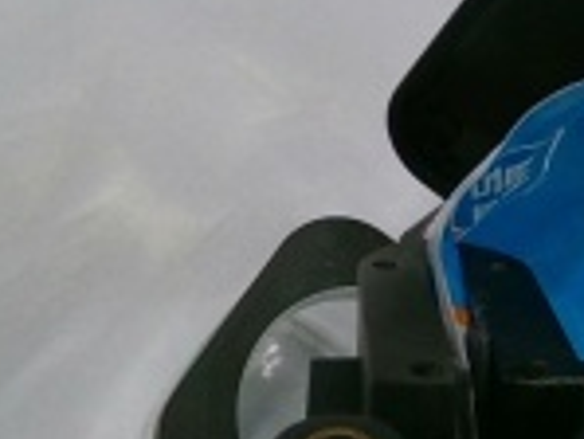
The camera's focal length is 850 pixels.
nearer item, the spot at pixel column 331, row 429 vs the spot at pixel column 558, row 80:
the spot at pixel column 331, row 429
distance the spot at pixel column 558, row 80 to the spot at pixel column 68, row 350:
0.160 meters
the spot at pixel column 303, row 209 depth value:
0.280 meters
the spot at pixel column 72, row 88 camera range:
0.275 meters
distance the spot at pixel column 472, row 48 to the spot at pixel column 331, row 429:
0.105 meters
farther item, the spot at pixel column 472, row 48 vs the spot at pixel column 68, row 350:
the spot at pixel column 68, row 350
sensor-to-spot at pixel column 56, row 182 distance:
0.264 meters
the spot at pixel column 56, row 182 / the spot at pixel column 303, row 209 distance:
0.077 meters
